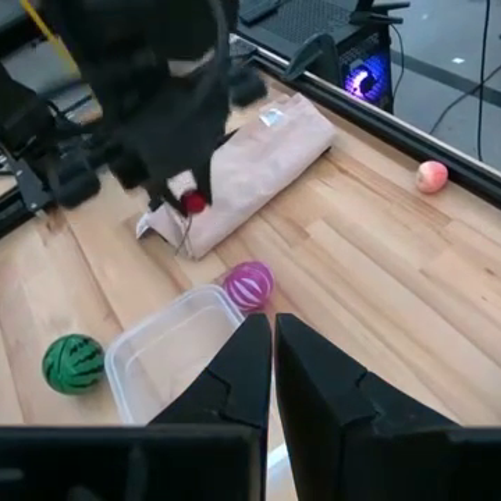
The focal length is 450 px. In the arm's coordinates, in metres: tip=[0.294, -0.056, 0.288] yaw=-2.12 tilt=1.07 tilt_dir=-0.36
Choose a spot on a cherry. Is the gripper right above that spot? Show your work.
Cherry: pixel (195, 199)
Spot straight below the gripper: below the image
Offset right in the image ≈ -0.102 m
Offset up in the image ≈ 0.236 m
Image right, in the arm's axes = (cos(yaw), sin(yaw)) = (cos(-2.12), sin(-2.12)) = (-0.522, -0.853)
Image up, in the arm's axes = (-sin(yaw), cos(yaw)) = (0.853, -0.522)
Move = offset right · image right + offset up · image up = -0.102 · (-0.522, -0.853) + 0.236 · (0.853, -0.522) = (0.255, -0.036) m
Target = tip + move = (0.294, -0.056) + (0.255, -0.036) = (0.549, -0.092) m
Length of the move = √(0.255² + (-0.036)²) = 0.258 m
Lined up (within 0.02 m)? 0.258 ≥ 0.02, so no
